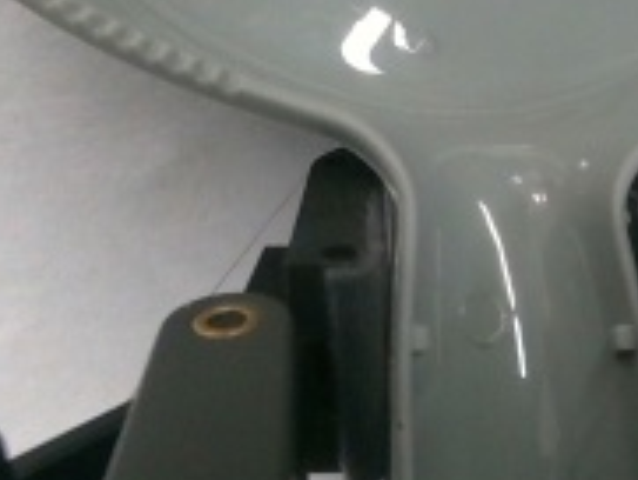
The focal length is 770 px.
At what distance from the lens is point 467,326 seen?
8.8 cm

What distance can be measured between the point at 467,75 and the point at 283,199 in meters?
0.041

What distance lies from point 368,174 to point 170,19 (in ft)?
0.124

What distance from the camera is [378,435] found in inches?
3.30

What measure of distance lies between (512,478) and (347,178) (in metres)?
0.044

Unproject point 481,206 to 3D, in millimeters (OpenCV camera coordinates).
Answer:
(21, -4, 96)

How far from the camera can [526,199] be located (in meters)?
0.095

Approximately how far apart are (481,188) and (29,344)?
0.080m

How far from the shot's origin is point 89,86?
0.485 feet

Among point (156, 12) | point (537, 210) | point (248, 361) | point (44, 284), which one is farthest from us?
point (44, 284)

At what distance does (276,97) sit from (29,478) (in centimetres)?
5.0

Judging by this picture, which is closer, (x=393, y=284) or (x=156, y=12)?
(x=393, y=284)

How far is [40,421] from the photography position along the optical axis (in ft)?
0.426

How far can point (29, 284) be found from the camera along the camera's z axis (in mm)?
137

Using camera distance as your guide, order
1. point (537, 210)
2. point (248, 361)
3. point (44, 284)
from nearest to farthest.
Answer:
point (248, 361)
point (537, 210)
point (44, 284)

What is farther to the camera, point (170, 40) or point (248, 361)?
point (170, 40)

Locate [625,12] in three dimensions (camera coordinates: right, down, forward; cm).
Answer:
(5.3, -4.0, 12.8)

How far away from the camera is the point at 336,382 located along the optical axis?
0.082 m

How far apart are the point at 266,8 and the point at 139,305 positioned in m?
0.053

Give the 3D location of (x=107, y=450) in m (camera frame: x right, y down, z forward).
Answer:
(-0.020, 0.021, 0.078)

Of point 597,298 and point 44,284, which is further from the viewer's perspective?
point 44,284

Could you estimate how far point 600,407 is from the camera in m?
0.081

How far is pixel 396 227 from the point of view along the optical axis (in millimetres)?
93
